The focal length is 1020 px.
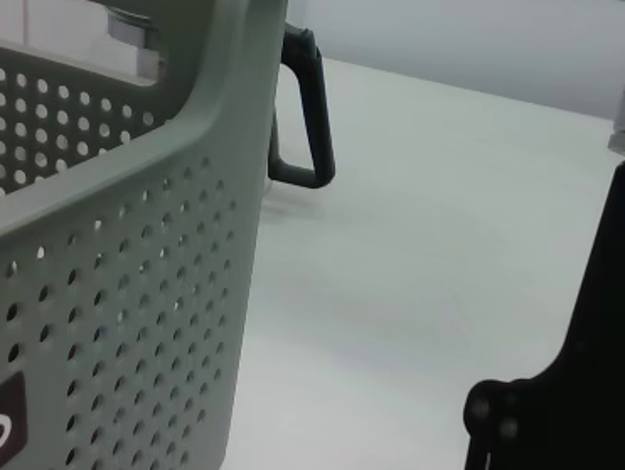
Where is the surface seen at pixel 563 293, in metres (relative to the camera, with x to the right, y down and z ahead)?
(0.136, 0.032, 0.557)

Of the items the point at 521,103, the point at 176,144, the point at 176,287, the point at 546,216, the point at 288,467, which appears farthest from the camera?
the point at 521,103

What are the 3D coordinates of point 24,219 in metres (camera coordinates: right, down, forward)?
(-0.057, -0.003, 0.206)

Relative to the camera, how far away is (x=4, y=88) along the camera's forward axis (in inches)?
16.17

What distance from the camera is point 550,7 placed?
2.946 ft

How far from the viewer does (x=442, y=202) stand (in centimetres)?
65.8

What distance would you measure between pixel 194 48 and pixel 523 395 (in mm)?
175

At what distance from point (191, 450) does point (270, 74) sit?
12.5cm

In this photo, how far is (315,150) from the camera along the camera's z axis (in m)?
0.60

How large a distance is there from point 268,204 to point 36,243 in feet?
1.33

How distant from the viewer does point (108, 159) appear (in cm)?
23.7

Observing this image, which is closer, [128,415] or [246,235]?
[128,415]

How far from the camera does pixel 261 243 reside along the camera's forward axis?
0.57 metres

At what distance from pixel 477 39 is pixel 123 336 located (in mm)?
718

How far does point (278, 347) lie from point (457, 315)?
0.334 feet

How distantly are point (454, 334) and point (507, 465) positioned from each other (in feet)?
0.73

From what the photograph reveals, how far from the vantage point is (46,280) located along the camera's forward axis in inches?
8.99

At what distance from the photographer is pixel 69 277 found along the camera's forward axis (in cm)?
24.1

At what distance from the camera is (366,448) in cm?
41.1

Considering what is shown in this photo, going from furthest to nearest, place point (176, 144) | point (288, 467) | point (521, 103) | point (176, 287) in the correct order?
point (521, 103), point (288, 467), point (176, 287), point (176, 144)

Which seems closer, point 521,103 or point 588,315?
point 588,315

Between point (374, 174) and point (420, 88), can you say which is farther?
point (420, 88)

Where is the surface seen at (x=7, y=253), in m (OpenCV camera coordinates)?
(-0.062, 0.004, 0.210)
